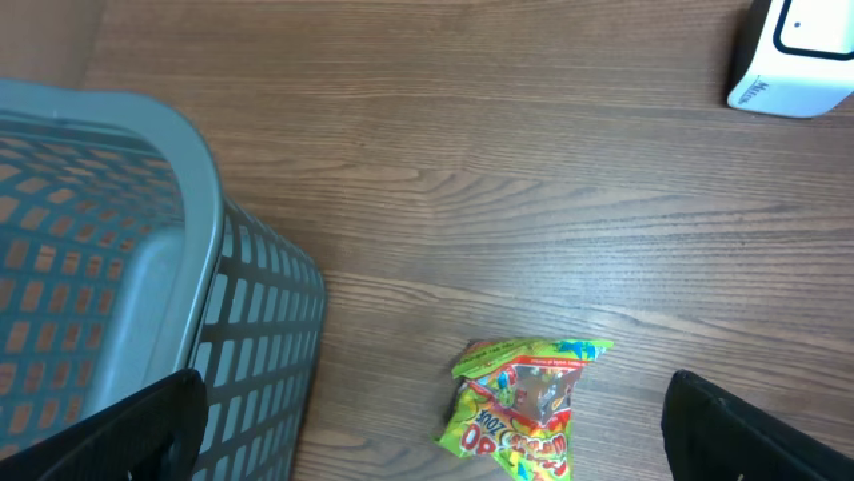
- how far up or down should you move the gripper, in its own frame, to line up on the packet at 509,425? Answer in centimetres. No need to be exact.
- down: 24 cm
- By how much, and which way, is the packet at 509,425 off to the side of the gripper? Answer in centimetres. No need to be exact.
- right: 7 cm
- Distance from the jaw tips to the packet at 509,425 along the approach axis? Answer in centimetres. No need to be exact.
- 20 cm
